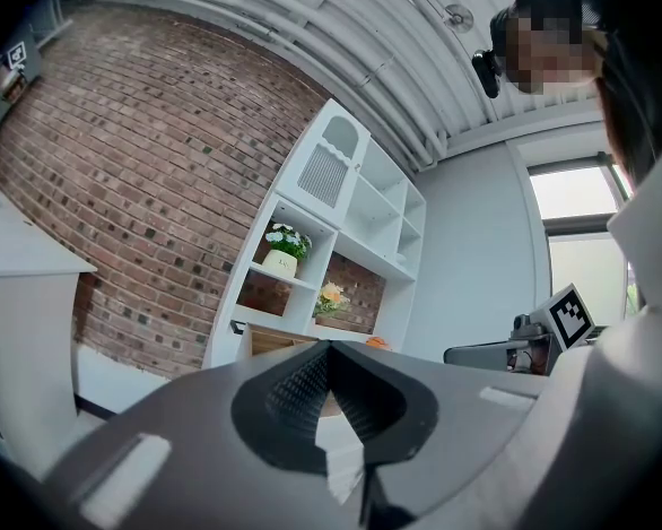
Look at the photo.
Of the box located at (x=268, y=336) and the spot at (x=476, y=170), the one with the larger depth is the spot at (x=476, y=170).
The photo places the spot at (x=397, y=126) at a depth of 123.8 cm.
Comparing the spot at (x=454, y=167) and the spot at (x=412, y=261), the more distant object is the spot at (x=454, y=167).
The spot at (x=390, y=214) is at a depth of 100.5 cm.
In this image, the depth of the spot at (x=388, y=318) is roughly 113.1 cm.
